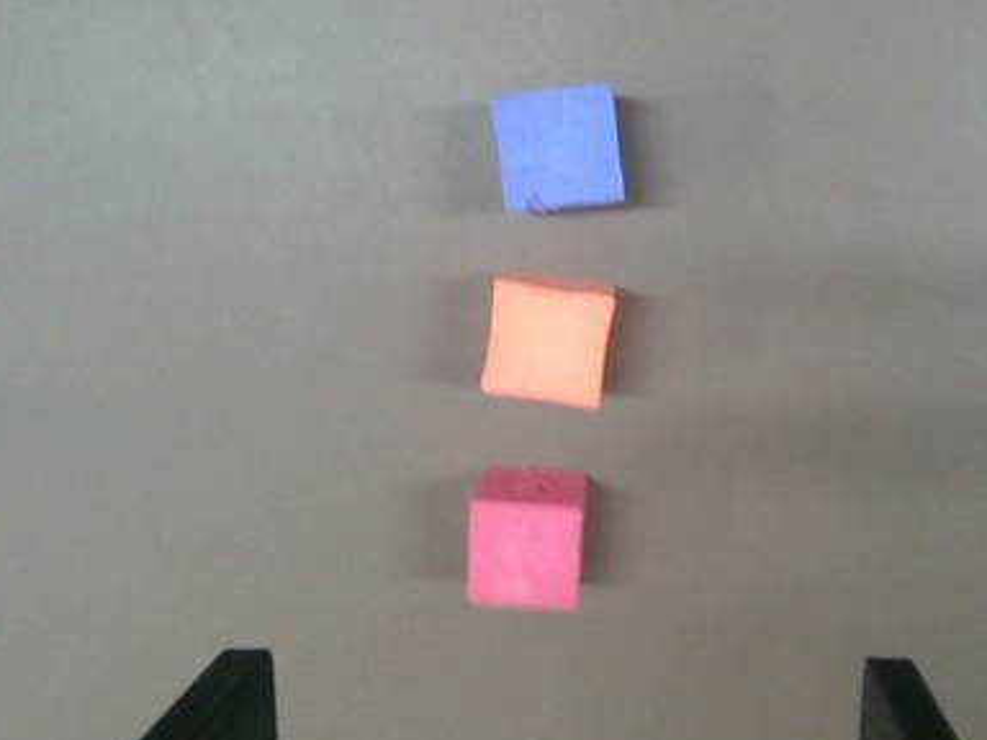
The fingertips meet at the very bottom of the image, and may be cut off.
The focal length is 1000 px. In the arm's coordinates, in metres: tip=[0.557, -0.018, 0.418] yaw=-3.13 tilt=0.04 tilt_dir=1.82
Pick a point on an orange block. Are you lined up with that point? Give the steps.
Orange block: pixel (551, 343)
Going straight down, the gripper lands at: (609, 353)
Offset right in the image ≈ -0.031 m
Offset up in the image ≈ 0.012 m
Image right, in the arm's axes = (cos(yaw), sin(yaw)) = (cos(-3.13), sin(-3.13)) = (-1.000, -0.012)
Image up, in the arm's axes = (-sin(yaw), cos(yaw)) = (0.012, -1.000)
Move = offset right × image right + offset up × image up = -0.031 × (-1.000, -0.012) + 0.012 × (0.012, -1.000) = (0.031, -0.012) m
Goal = tip + move = (0.557, -0.018) + (0.031, -0.012) = (0.588, -0.030) m
Distance to move = √(0.031² + (-0.012)²) = 0.033 m
Lined up (within 0.02 m)? 0.033 ≥ 0.02, so no
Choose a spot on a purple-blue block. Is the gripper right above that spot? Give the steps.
Purple-blue block: pixel (559, 147)
Going straight down, the gripper lands at: (609, 353)
Offset right in the image ≈ -0.023 m
Offset up in the image ≈ 0.115 m
Image right, in the arm's axes = (cos(yaw), sin(yaw)) = (cos(-3.13), sin(-3.13)) = (-1.000, -0.012)
Image up, in the arm's axes = (-sin(yaw), cos(yaw)) = (0.012, -1.000)
Move = offset right × image right + offset up × image up = -0.023 × (-1.000, -0.012) + 0.115 × (0.012, -1.000) = (0.024, -0.115) m
Goal = tip + move = (0.557, -0.018) + (0.024, -0.115) = (0.581, -0.133) m
Distance to move = √(0.024² + (-0.115)²) = 0.117 m
Lined up (within 0.02 m)? 0.117 ≥ 0.02, so no
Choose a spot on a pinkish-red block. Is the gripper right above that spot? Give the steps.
Pinkish-red block: pixel (525, 540)
Going straight down, the gripper lands at: (609, 353)
Offset right in the image ≈ -0.046 m
Offset up in the image ≈ -0.094 m
Image right, in the arm's axes = (cos(yaw), sin(yaw)) = (cos(-3.13), sin(-3.13)) = (-1.000, -0.012)
Image up, in the arm's axes = (-sin(yaw), cos(yaw)) = (0.012, -1.000)
Move = offset right × image right + offset up × image up = -0.046 × (-1.000, -0.012) + (-0.094) × (0.012, -1.000) = (0.045, 0.095) m
Goal = tip + move = (0.557, -0.018) + (0.045, 0.095) = (0.602, 0.077) m
Distance to move = √(0.045² + 0.095²) = 0.105 m
Lined up (within 0.02 m)? 0.105 ≥ 0.02, so no
